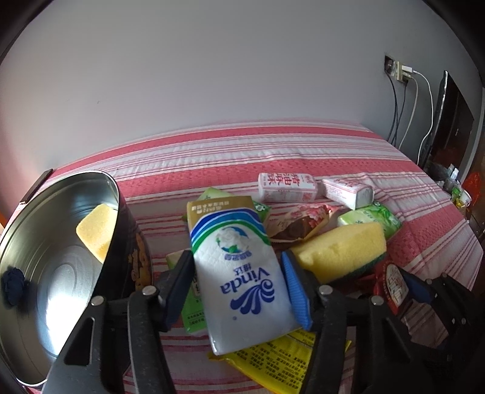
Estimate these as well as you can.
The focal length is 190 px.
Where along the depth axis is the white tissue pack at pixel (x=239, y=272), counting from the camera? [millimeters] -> ~92 mm
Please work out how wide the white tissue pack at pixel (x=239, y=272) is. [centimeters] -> ~5 cm
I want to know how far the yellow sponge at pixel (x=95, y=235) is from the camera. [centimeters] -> ~13 cm
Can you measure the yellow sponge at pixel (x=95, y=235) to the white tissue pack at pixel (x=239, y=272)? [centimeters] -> ~14 cm
